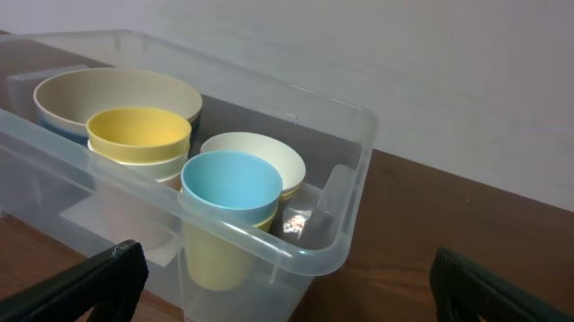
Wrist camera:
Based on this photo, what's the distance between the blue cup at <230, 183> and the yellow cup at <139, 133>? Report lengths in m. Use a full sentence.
Measured in 3D, the distance from the blue cup at <230, 183> to the yellow cup at <139, 133> is 0.091 m.
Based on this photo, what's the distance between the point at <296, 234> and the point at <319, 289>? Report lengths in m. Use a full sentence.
Measured in 3D, the distance from the point at <296, 234> to the point at <319, 289> is 0.069 m.
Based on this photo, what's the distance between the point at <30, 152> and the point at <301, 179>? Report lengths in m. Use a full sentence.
Measured in 3D, the distance from the point at <30, 152> to the point at <301, 179> is 0.224 m.
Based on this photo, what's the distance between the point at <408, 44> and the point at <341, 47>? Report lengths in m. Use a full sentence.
Measured in 3D, the distance from the point at <408, 44> to the point at <341, 47> is 0.113 m.
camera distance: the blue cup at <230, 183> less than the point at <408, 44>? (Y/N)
Y
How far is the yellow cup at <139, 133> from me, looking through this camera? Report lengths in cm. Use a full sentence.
The camera is separated from the yellow cup at <139, 133> by 25.6 cm.
